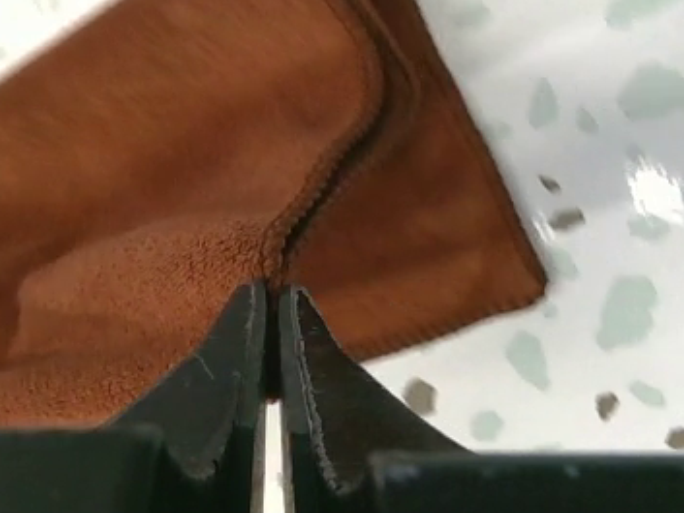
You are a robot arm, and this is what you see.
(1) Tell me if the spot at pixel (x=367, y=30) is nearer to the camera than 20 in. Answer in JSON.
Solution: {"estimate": true}
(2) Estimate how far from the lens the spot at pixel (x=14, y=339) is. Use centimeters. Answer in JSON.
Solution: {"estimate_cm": 27.6}
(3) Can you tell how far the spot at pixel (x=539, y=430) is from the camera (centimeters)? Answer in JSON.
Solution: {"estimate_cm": 27.0}
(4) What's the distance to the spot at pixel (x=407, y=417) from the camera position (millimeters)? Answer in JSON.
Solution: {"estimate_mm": 86}
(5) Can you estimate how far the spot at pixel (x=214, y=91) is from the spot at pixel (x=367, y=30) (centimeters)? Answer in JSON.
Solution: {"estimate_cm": 6.2}
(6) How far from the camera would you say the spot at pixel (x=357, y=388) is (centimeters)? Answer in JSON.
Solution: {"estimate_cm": 9.4}
